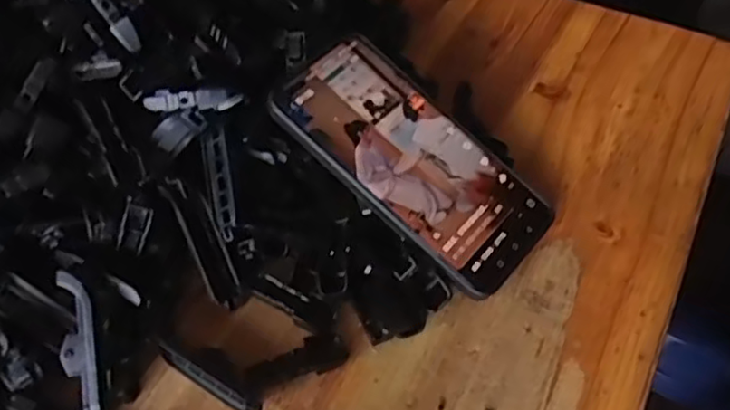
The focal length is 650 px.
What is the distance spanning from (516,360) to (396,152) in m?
0.13

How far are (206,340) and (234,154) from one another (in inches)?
3.92

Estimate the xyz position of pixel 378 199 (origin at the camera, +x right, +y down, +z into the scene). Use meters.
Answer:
(0.008, -0.002, 0.354)

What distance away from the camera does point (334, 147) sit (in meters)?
0.36

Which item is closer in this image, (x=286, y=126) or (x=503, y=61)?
(x=286, y=126)

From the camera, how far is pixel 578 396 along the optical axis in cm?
31.1

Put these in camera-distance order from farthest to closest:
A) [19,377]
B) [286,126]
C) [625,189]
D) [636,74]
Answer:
[636,74]
[625,189]
[286,126]
[19,377]

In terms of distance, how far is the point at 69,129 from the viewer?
1.097 feet

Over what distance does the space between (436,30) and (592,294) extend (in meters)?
0.25

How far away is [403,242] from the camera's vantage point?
351mm

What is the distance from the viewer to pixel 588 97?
462 mm

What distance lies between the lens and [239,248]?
35.4 cm

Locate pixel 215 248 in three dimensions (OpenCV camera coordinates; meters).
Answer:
(-0.079, 0.024, 0.349)

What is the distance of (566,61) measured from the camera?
1.603 feet

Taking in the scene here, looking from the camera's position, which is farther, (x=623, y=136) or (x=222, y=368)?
(x=623, y=136)

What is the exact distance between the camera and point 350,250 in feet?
1.16

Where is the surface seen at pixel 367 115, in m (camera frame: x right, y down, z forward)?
(0.002, -0.049, 0.371)

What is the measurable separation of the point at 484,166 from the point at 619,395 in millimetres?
147

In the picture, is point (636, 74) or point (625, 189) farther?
point (636, 74)

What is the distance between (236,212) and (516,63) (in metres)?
0.25

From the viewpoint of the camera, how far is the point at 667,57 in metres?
0.49

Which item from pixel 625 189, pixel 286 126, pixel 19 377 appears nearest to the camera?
pixel 19 377

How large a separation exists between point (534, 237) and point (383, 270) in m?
0.09
